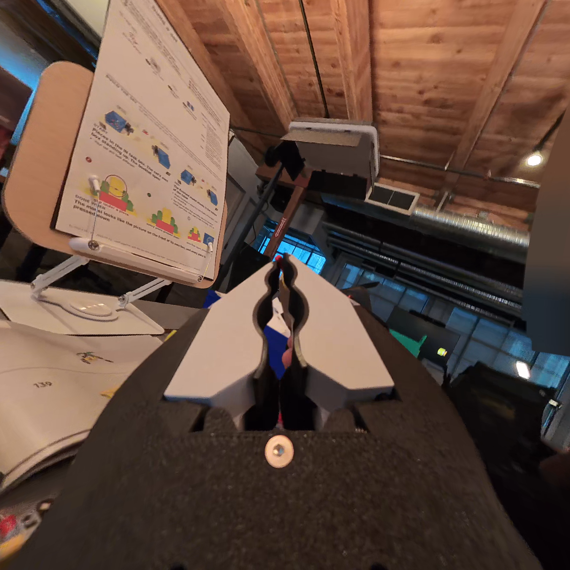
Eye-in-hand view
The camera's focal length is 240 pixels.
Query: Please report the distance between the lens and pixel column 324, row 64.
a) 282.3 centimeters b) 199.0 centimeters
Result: a)
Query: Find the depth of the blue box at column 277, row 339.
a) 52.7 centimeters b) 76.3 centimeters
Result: a)
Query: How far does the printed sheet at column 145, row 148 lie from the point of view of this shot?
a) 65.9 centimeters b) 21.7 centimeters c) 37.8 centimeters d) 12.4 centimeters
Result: c)
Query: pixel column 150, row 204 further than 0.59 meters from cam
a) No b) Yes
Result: a)
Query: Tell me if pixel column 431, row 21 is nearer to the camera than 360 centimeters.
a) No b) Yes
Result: b)
